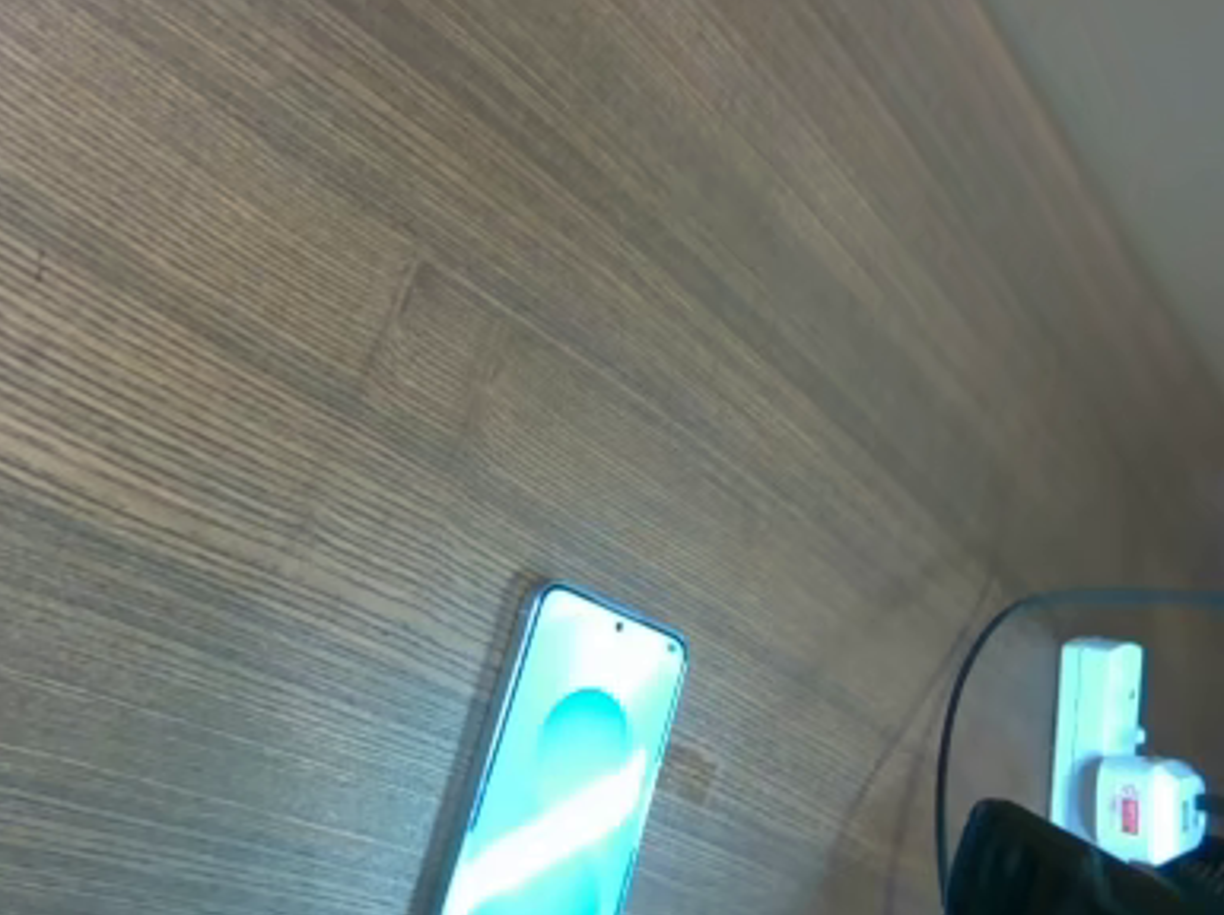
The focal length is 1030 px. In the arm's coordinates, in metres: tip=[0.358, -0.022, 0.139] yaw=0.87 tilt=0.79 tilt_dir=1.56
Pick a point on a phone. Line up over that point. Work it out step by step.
Phone: pixel (542, 875)
Spot straight below the gripper: (11, 644)
Gap right in the picture ~ 0.149 m
Gap up in the picture ~ -0.080 m
Picture right, in the arm's axes = (cos(yaw), sin(yaw)) = (cos(0.87), sin(0.87)) = (0.645, 0.764)
Picture up, in the arm's axes = (-sin(yaw), cos(yaw)) = (-0.764, 0.645)
Move = gap right * picture right + gap up * picture up = 0.149 * (0.645, 0.764) + (-0.080) * (-0.764, 0.645) = (0.157, 0.062) m
New position = tip + move = (0.358, -0.022) + (0.157, 0.062) = (0.515, 0.040) m
Distance to move = sqrt(0.157**2 + 0.062**2) = 0.169 m
Lined up to begin with (within 0.02 m)? 0.169 >= 0.02, so no
